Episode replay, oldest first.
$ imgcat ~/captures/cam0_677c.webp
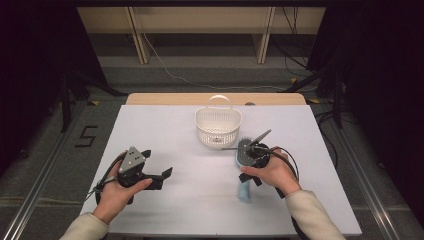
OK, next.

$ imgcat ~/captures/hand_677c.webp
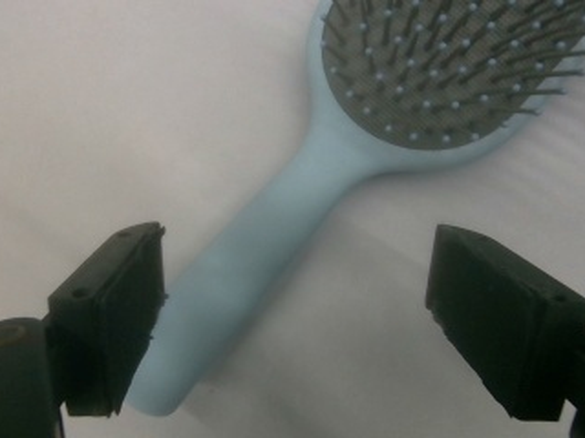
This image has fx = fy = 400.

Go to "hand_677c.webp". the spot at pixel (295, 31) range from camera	147 millimetres
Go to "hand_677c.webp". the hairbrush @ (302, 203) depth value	128 millimetres
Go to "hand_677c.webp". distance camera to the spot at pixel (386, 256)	148 millimetres
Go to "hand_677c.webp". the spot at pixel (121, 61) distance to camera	152 millimetres
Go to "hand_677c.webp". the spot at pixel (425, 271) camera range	147 millimetres
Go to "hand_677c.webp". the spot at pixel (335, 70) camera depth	124 millimetres
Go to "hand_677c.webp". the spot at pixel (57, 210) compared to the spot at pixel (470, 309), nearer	The spot at pixel (470, 309)
